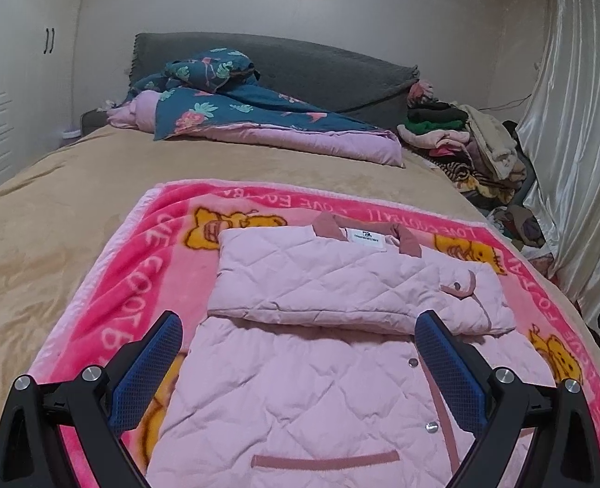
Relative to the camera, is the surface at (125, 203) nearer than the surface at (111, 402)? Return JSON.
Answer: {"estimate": false}
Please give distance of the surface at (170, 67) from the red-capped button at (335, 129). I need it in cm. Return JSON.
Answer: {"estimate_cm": null}
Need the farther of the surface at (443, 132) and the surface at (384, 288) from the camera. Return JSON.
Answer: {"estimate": "surface at (443, 132)"}
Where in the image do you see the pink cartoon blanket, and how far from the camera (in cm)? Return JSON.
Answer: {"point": [130, 266], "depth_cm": 41.5}
